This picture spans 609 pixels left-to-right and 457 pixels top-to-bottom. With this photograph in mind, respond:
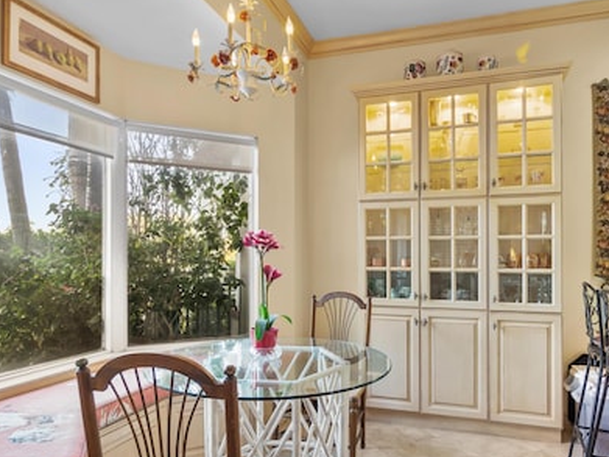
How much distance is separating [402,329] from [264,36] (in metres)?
2.25

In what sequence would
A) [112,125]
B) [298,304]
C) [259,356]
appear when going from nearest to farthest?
[259,356], [112,125], [298,304]

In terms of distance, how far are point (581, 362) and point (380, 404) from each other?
4.68 ft

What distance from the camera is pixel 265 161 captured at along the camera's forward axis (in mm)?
3400

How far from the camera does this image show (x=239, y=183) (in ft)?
11.1

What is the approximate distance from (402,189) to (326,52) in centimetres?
133

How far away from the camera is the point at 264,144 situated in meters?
3.41

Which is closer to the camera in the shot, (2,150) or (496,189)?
(2,150)

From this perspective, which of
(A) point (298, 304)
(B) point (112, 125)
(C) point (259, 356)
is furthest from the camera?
(A) point (298, 304)

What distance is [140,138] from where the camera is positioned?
3.12 meters

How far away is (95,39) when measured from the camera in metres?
2.86

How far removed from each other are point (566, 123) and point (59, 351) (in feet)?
11.9

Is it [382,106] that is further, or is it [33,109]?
[382,106]

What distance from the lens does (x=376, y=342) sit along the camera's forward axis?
3409mm

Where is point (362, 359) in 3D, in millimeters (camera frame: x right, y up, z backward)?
(284, -641, -2205)

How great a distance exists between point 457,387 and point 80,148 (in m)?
2.92

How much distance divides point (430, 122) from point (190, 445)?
8.99ft

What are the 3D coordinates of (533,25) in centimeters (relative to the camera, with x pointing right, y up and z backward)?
(165, 144, -340)

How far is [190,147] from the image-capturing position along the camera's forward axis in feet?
10.7

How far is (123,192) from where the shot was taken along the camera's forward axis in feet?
9.94

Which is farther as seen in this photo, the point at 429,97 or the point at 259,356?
the point at 429,97

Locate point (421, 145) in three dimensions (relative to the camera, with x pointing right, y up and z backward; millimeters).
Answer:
(867, 600, -3440)

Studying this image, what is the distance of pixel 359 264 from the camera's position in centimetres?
356
